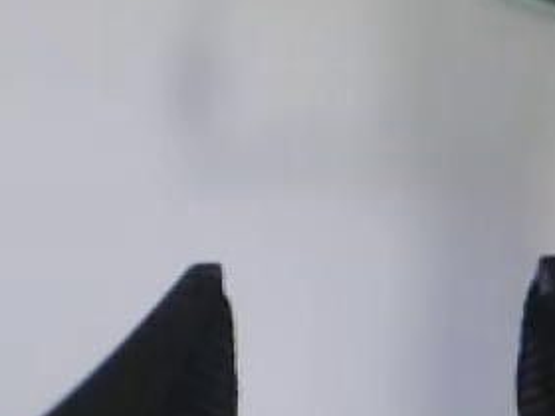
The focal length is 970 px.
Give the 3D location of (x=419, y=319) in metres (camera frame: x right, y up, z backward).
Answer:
(0.053, -0.041, -0.365)

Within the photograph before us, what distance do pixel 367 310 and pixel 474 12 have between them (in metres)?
0.12

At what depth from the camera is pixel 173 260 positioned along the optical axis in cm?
36.7

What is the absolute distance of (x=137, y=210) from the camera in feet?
1.20

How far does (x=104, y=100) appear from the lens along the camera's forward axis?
36.2 centimetres

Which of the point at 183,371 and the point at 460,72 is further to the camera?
the point at 460,72

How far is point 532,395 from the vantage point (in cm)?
11.4

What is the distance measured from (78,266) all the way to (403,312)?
119mm

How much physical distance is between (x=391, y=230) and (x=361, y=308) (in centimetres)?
3.0

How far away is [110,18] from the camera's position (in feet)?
1.18

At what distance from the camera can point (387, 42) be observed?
1.161 ft

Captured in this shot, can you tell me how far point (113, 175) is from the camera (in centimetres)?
36.4

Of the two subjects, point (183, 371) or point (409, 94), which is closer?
point (183, 371)

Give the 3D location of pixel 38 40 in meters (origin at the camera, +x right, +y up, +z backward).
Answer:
(-0.086, 0.061, -0.360)

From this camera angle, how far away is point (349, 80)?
0.36 m

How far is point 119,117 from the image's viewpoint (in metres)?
0.36

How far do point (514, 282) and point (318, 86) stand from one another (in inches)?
4.07

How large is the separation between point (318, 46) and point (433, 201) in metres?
0.07

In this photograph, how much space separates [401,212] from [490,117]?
0.159 feet

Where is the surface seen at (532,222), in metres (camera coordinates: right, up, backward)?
(0.095, -0.006, -0.359)

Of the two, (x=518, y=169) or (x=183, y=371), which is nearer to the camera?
(x=183, y=371)
